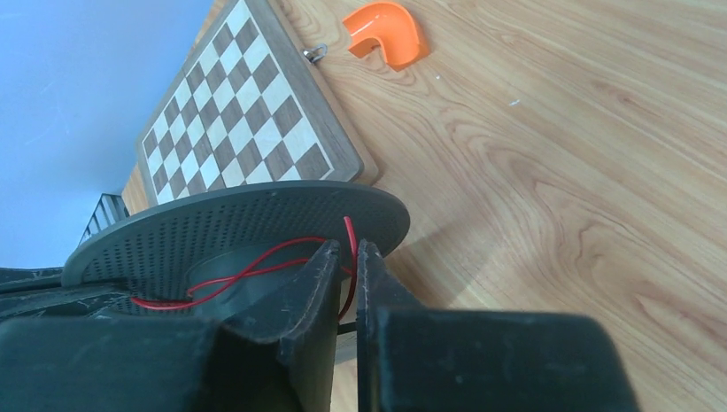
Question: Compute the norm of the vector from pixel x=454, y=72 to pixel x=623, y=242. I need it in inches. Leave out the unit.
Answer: 6.4

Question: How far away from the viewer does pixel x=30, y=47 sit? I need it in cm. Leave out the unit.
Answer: 44.0

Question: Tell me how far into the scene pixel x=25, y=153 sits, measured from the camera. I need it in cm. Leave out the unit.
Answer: 51.0

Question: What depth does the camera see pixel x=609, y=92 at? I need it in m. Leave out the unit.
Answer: 0.226

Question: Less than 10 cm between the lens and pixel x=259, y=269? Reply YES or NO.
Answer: NO

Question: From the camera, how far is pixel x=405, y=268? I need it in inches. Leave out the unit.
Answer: 11.5

